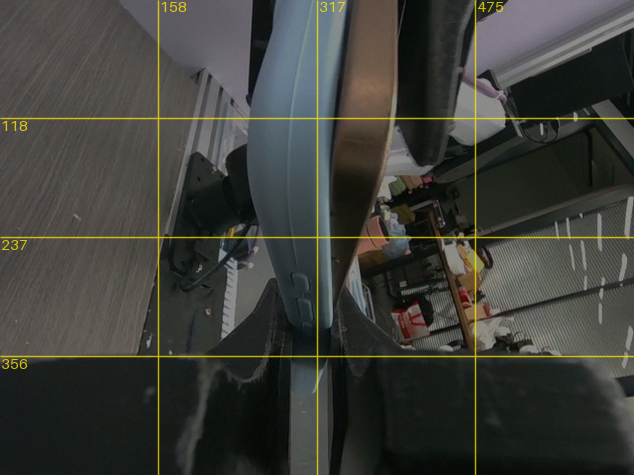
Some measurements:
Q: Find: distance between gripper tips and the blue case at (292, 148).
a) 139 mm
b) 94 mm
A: b
